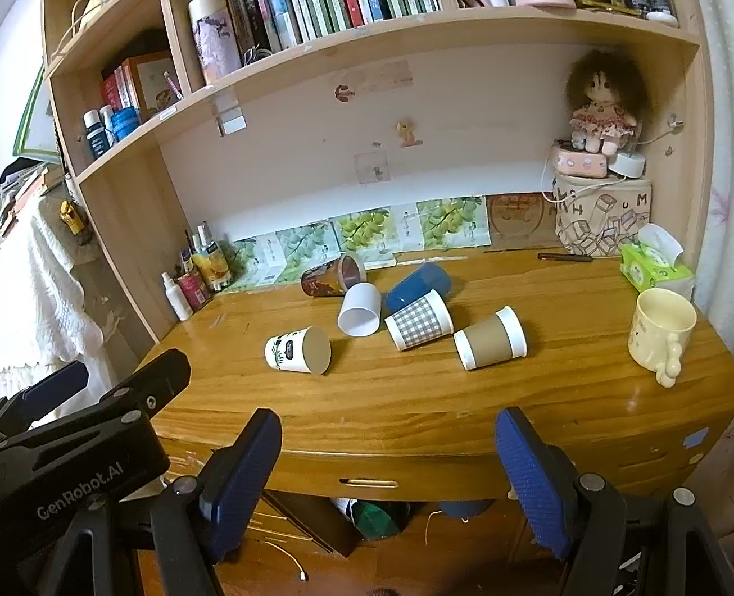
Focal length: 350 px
The point at (245, 464): less than 200mm from camera?
A. Yes
B. No
Answer: A.
Could you estimate how far the point at (598, 115) is from the camera?
A. 123mm
B. 241mm
C. 473mm
Answer: C.
Estimate the camera's range to the point at (586, 245).
A. 577mm
B. 320mm
C. 99mm
D. 178mm
Answer: A.
In three-dimensional space, how far apart are the point at (586, 245) and the point at (207, 204)?
A. 1833mm
B. 7426mm
C. 3690mm
D. 911mm
Answer: D.
Identify the one closer to the camera: the point at (104, 323) or the point at (629, 466).
A. the point at (629, 466)
B. the point at (104, 323)
Answer: A.
